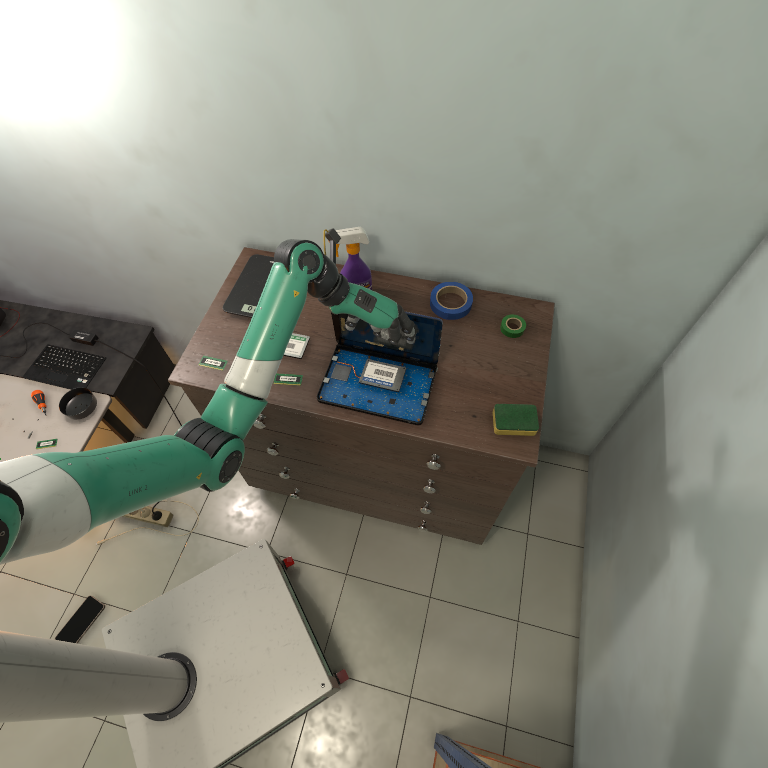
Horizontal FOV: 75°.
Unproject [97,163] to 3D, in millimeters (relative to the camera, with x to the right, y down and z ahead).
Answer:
(-774, -595, 1360)

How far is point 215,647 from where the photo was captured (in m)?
1.39

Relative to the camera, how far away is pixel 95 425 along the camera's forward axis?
176.7 centimetres

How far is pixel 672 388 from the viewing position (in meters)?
1.35

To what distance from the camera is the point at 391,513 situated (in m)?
1.71

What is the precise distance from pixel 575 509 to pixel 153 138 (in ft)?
5.88

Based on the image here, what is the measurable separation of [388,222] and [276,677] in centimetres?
123.4

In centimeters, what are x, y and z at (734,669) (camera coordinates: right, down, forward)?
(59.5, 48.5, 85.6)

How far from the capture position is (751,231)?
104.6 cm

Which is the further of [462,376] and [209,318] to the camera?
[209,318]

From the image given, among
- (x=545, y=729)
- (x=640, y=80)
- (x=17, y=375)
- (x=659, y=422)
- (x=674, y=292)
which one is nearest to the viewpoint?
(x=640, y=80)

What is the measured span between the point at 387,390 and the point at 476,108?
2.030 feet

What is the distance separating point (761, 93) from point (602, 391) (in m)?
0.94

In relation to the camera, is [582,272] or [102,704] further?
[582,272]

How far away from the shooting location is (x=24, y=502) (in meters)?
0.50

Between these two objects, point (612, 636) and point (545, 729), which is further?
point (545, 729)

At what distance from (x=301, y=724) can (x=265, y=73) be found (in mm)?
1755

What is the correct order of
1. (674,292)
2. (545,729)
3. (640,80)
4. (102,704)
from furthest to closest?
1. (545,729)
2. (674,292)
3. (102,704)
4. (640,80)

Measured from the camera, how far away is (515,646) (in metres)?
1.65

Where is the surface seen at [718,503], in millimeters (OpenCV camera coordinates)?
(671, 240, 1011)

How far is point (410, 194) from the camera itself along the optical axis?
1.19 m

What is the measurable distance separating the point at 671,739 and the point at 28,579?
1.99 meters

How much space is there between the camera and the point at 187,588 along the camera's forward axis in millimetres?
1473
